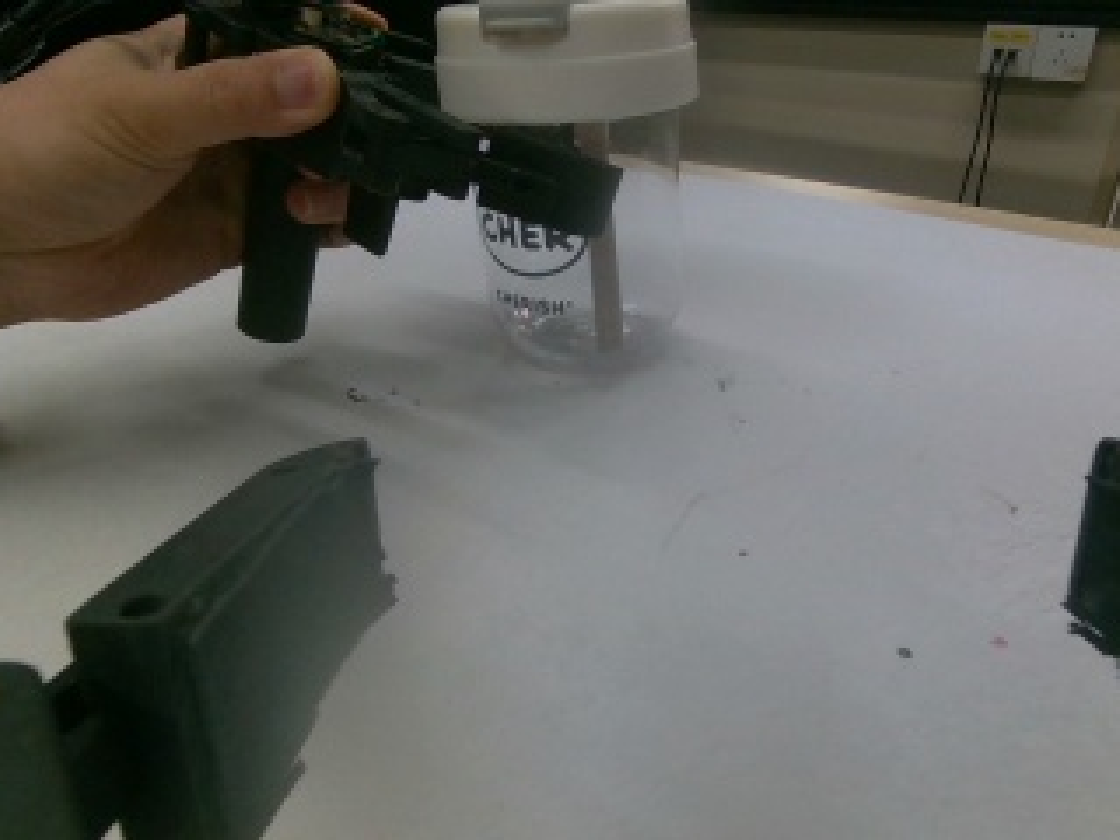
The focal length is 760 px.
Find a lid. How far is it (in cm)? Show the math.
Pixel: (540, 61)
Edges: (439, 63), (694, 63)
Apparent size = 694 − 439 = 255 px
Real size ≈ 7.8 cm
Depth = focal length × real size ÷ apparent size = 760 × 7.8 ÷ 255 = 23.2 cm
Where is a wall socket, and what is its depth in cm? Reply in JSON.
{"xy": [1051, 50], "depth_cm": 125.1}
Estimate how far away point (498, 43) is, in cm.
21.4
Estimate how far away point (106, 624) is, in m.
0.057
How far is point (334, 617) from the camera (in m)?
0.079
